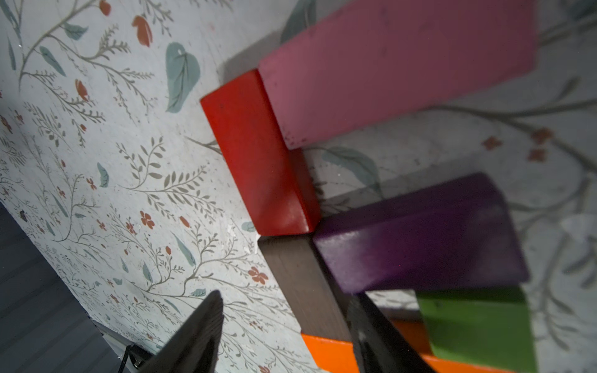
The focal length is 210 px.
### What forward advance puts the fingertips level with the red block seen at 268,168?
About 0.5 inches

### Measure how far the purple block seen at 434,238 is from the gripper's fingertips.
About 2.5 inches

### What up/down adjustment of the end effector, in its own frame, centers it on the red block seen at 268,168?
Up: 2.2 inches

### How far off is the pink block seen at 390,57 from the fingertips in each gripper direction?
Right: 1.0 inches / up: 3.6 inches / back: 0.2 inches

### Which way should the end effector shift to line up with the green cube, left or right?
Right

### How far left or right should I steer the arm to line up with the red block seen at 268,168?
Left: 0.4 inches

